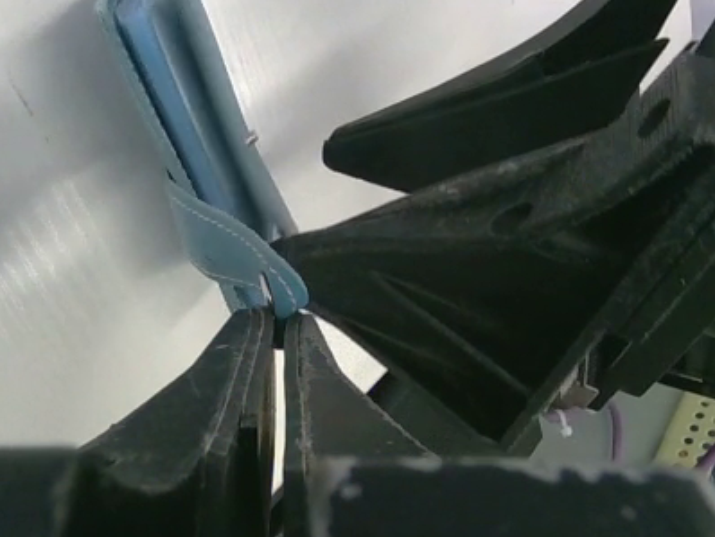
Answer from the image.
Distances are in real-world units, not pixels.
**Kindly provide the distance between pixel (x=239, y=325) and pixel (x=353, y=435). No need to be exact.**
roughly 52 mm

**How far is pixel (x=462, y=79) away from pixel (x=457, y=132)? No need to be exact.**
roughly 16 mm

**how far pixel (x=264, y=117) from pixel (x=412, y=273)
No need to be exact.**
roughly 116 mm

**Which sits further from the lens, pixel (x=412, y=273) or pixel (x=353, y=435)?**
pixel (x=412, y=273)

